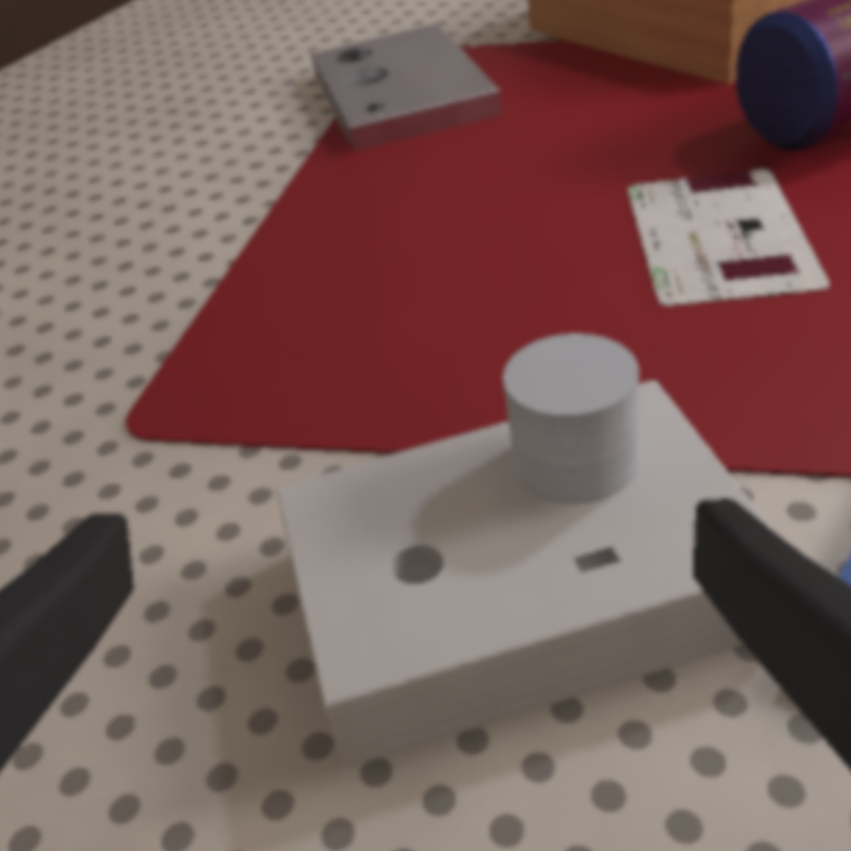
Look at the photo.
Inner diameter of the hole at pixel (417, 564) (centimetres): 1.2
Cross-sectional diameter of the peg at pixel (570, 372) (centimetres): 3.0
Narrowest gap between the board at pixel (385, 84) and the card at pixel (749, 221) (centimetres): 10.1
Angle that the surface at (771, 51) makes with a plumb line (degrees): 0
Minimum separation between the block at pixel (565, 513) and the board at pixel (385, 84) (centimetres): 24.2
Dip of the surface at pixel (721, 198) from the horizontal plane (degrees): 0
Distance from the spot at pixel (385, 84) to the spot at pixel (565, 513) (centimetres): 32.1
